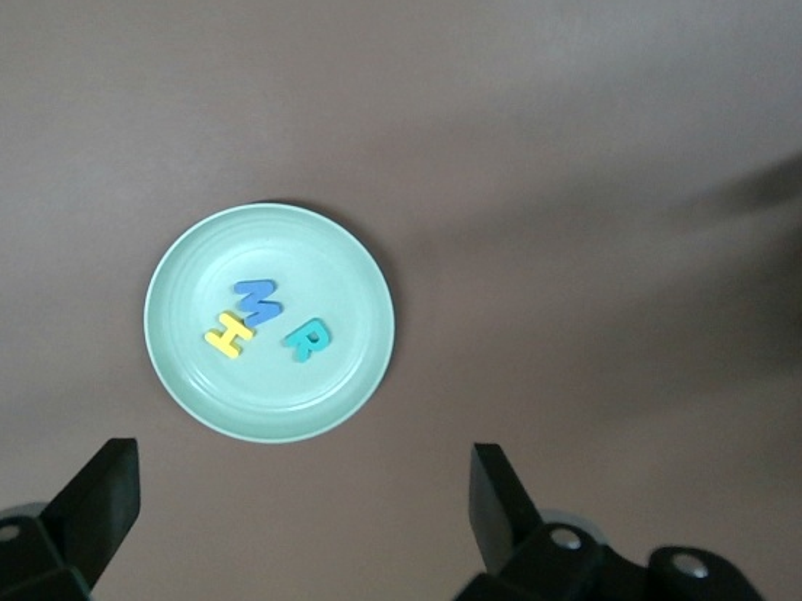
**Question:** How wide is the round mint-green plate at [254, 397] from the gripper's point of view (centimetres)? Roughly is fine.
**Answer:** Approximately 20 cm.

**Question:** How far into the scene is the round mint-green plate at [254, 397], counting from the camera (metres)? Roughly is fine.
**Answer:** Approximately 0.48 m.

